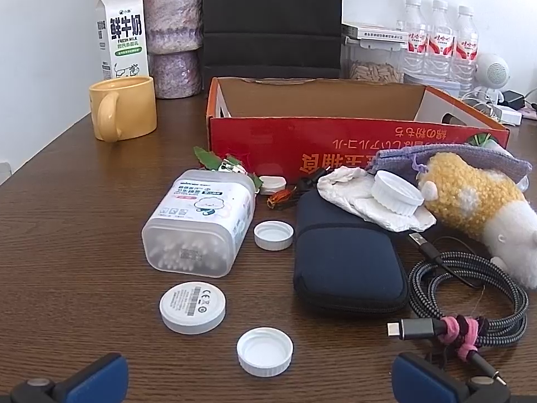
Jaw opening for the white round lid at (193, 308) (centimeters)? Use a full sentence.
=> The width across the white round lid at (193, 308) works out to 4.1 centimeters.
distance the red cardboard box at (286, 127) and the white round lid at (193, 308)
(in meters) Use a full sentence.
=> The red cardboard box at (286, 127) and the white round lid at (193, 308) sit about 0.205 meters from each other.
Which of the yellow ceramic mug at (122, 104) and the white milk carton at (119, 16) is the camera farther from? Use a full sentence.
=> Between the yellow ceramic mug at (122, 104) and the white milk carton at (119, 16), the greater distance from the camera belongs to the white milk carton.
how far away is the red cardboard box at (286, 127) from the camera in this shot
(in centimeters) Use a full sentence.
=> The range from the camera to the red cardboard box at (286, 127) is 37.2 centimeters.
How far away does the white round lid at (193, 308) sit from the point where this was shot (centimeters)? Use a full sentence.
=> The distance between the lens and the white round lid at (193, 308) is 24.5 centimeters.
